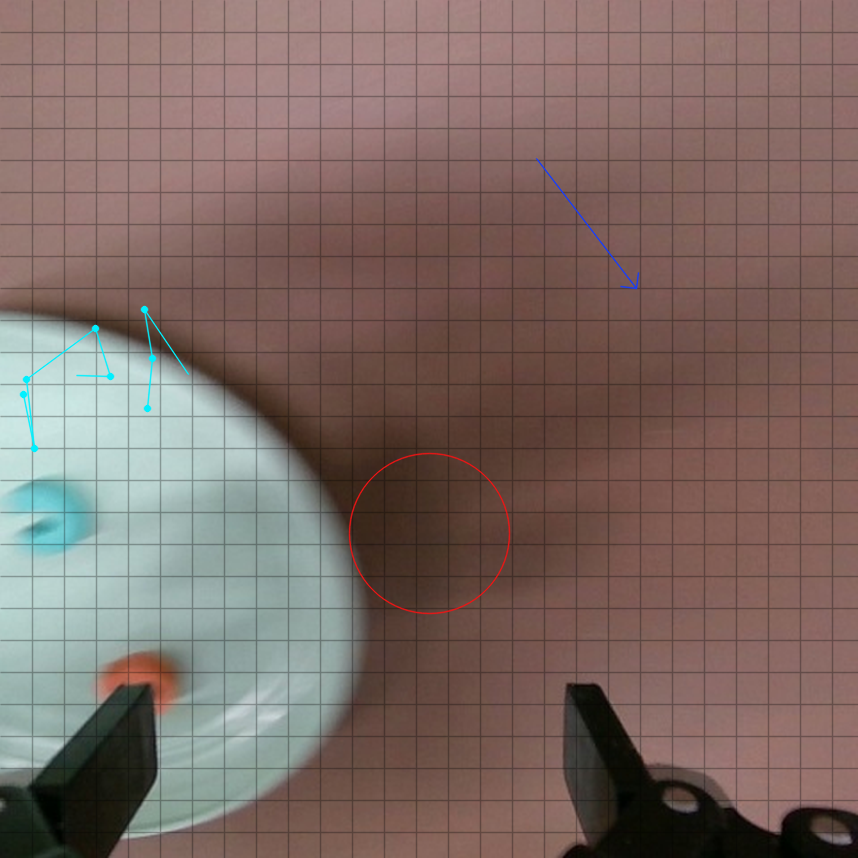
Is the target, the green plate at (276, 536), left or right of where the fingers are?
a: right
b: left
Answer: b
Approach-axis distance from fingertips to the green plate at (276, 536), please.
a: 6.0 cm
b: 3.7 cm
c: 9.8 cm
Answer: a
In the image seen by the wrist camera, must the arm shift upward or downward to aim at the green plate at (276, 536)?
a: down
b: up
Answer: b
